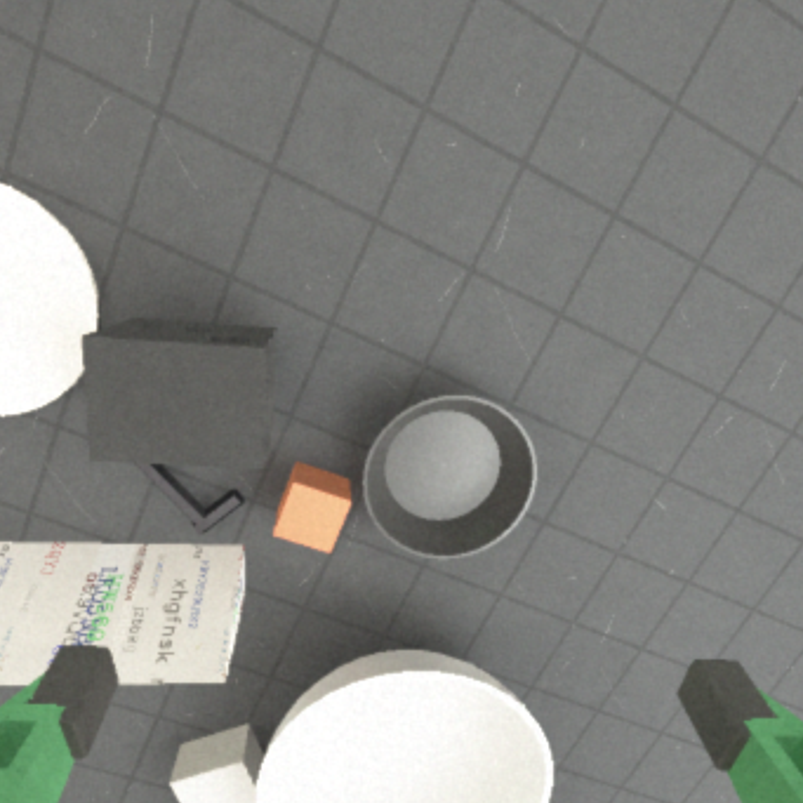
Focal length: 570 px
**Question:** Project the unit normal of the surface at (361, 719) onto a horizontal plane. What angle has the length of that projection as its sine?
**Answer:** about 0 deg

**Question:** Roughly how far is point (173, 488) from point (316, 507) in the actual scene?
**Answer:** about 7 centimetres

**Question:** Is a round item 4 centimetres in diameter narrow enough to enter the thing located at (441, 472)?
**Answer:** yes

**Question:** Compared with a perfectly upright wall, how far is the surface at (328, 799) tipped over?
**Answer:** about 41 deg

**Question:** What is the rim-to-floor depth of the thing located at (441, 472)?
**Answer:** about 2 centimetres

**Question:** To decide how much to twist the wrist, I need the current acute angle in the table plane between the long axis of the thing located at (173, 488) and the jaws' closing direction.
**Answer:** about 51 deg

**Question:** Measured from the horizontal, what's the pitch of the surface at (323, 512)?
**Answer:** about 0 deg

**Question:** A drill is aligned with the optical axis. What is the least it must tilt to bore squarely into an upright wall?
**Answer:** about 74 deg

